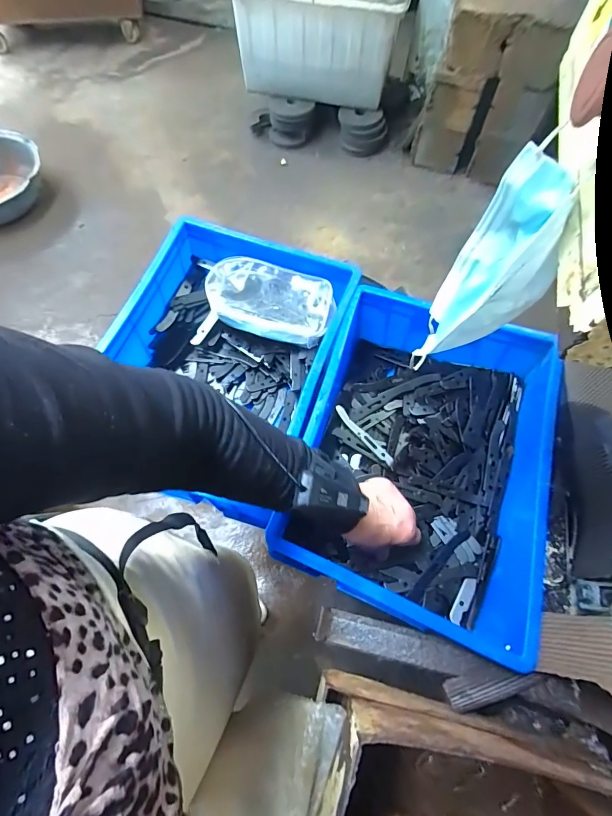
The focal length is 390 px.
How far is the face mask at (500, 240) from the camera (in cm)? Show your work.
Edge pixels: (554, 129), (419, 366)
True span: about 21.3 cm
Span in the image = sqrt((554 - 419)^2 + (366 - 129)^2) = 273 px
Distance from the camera = focal length * true span / span in the image = 390 * 21.3 / 273 = 30.4 cm
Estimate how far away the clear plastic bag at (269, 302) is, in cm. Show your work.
Edge pixels: (204, 282), (330, 318)
True span: about 20.6 cm
Span in the image = sqrt((330 - 204)^2 + (318 - 282)^2) = 131 px
Distance from the camera = focal length * true span / span in the image = 390 * 20.6 / 131 = 61.3 cm
